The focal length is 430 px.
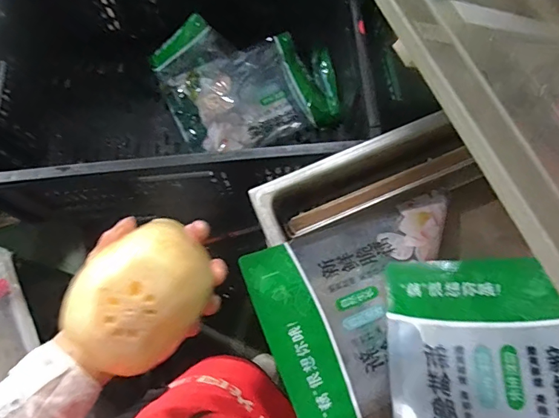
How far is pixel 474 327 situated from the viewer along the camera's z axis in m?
0.428

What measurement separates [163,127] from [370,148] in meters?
0.477

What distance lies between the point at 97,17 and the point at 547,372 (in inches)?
33.90

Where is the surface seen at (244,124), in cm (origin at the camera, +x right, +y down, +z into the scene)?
(-6.7, -16.0, 81.0)

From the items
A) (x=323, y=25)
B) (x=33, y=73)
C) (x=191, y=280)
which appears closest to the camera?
(x=191, y=280)

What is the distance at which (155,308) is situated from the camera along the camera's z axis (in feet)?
0.710

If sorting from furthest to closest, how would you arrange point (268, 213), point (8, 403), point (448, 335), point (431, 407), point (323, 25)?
point (323, 25) → point (268, 213) → point (448, 335) → point (431, 407) → point (8, 403)

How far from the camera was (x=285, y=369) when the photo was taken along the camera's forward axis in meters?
0.441

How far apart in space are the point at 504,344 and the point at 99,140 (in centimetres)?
77.2

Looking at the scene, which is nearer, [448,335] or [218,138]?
[448,335]

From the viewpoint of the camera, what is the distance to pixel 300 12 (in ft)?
3.039

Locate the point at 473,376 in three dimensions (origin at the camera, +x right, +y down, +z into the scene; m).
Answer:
(0.184, 0.159, 0.408)

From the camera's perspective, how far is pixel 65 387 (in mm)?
343

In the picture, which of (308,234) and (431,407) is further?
(308,234)

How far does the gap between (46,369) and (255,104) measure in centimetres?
58.3

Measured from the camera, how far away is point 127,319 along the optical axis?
8.41 inches

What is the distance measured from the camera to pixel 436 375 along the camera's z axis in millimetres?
415

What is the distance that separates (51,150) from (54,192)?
209mm

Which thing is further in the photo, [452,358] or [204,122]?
[204,122]

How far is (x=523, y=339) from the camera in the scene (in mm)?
407

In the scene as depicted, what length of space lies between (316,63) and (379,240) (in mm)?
466

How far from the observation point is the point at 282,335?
455 millimetres

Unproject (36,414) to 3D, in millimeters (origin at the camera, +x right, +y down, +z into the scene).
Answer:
(-186, 157, 329)
